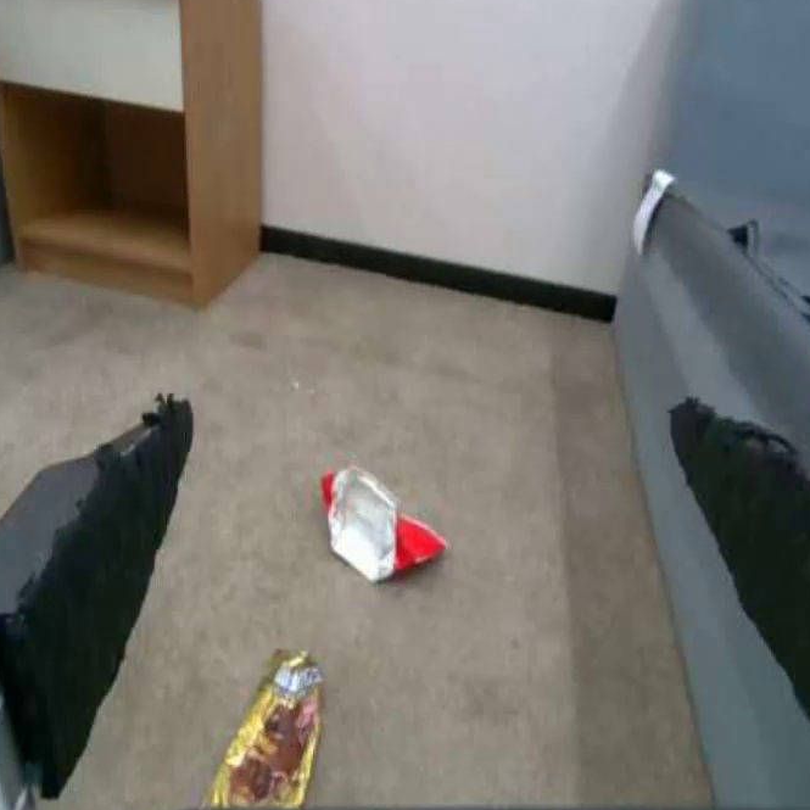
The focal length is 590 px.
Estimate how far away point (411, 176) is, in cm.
130.0
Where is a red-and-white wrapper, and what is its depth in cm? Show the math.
Location: (384, 542)
Edges: (322, 485), (414, 568)
Apparent span = sqrt((414 - 322)**2 + (568 - 485)**2) = 124 px
Physical span ~ 13.9 cm
Distance from the camera = focal length * physical span / apparent span = 590 * 13.9 / 124 = 66.1 cm
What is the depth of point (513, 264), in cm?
132.8
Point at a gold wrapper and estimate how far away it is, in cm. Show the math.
Location: (266, 771)
Edges: (242, 724), (316, 748)
Apparent span = sqrt((316 - 242)**2 + (748 - 724)**2) = 78 px
Physical span ~ 6.7 cm
Distance from the camera = focal length * physical span / apparent span = 590 * 6.7 / 78 = 50.7 cm
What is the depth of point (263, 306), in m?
1.194
